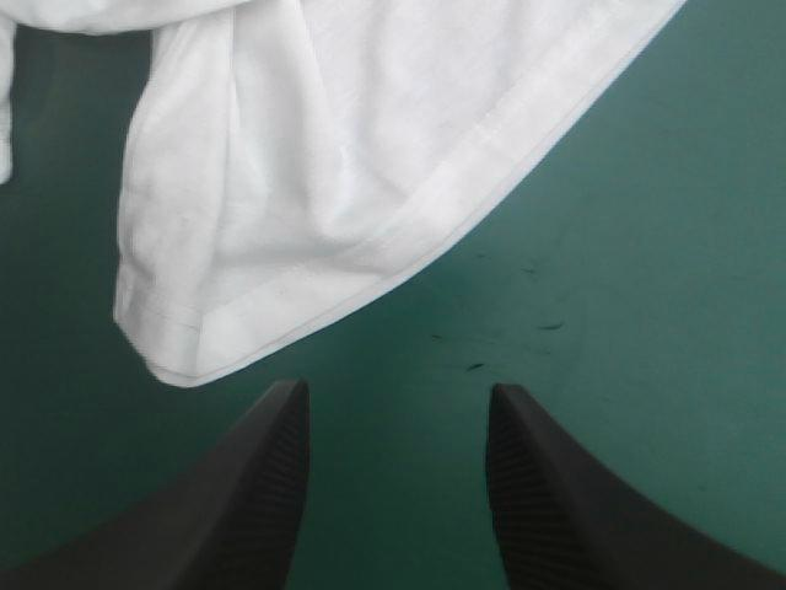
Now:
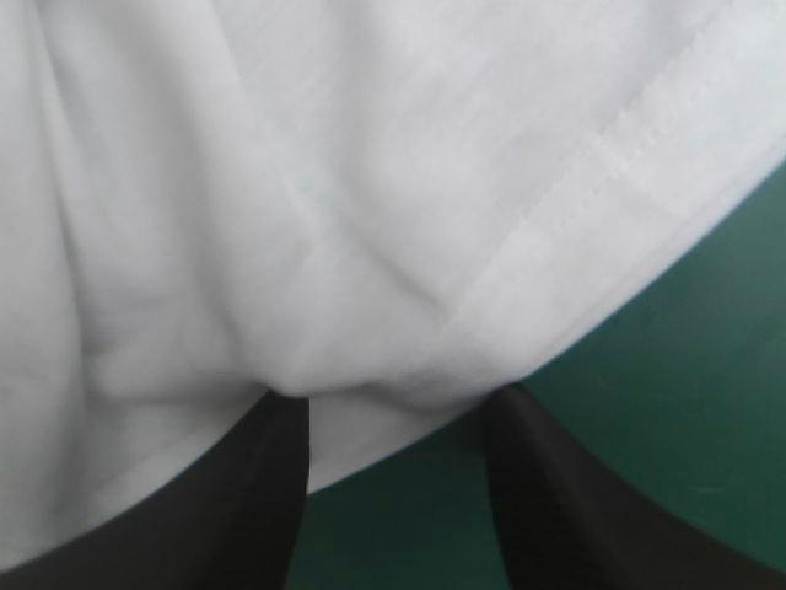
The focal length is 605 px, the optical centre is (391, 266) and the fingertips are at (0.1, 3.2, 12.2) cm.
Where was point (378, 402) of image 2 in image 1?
[365, 266]
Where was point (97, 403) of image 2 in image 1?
[217, 258]
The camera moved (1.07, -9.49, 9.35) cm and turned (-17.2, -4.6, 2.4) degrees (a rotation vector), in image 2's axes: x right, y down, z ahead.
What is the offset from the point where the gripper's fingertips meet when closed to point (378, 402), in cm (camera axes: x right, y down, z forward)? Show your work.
Same point in image 1: (365, 266)
Lens distortion: small
Corrected for the turn = (365, 266) rotated by (17.2, 4.6, -2.4) degrees = (410, 79)
Disparity in y = 79 - 402 = -323 px
Pixels from centre = 79 - 266 = -187 px
Depth = (focal length × move down - pixels from centre × move ahead) / disparity = (605 × (-9.49) - (-187) × 9.35) / (-323) = (-5741.45 - (-1748.45)) / (-323) = -3993 / (-323) = 12.4 cm
Right of the camera = (x - centre x) × depth / focal length = (378 - 391) × 12.4 / 605 = -0.3 cm
Down from the camera = (y - centre y) × depth / focal length = (402 - 266) × 12.4 / 605 = 2.8 cm
From the fingertips = (right, down, depth) - fingertips = (-0.3, 2.8, 12.4) - (0.1, 3.2, 12.2) = (-0.4, -0.4, 0.2) cm
Is that point where the fingertips would close? yes
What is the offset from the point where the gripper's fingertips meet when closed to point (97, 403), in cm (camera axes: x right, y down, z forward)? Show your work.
Same point in image 1: (217, 258)
Lens distortion: small
Corrected for the turn = (217, 258) rotated by (17.2, 4.6, -2.4) degrees = (258, 79)
Disparity in y = 79 - 403 = -324 px
Pixels from centre = 79 - 266 = -187 px
Depth = (focal length × move down - pixels from centre × move ahead) / disparity = (605 × (-9.49) - (-187) × 9.35) / (-324) = (-5741.45 - (-1748.45)) / (-324) = -3993 / (-324) = 12.3 cm
Right of the camera = (x - centre x) × depth / focal length = (97 - 391) × 12.3 / 605 = -6.0 cm
Down from the camera = (y - centre y) × depth / focal length = (403 - 266) × 12.3 / 605 = 2.8 cm
From the fingertips = (right, down, depth) - fingertips = (-6.0, 2.8, 12.3) - (0.1, 3.2, 12.2) = (-6.1, -0.4, 0.1) cm
Is that point where the fingertips would close? no
